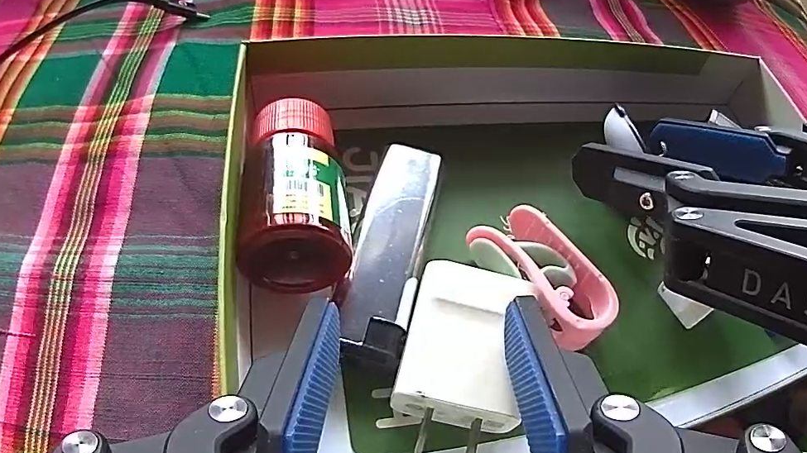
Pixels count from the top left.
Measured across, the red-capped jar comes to 2.7 cm.
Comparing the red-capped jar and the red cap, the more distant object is the red cap.
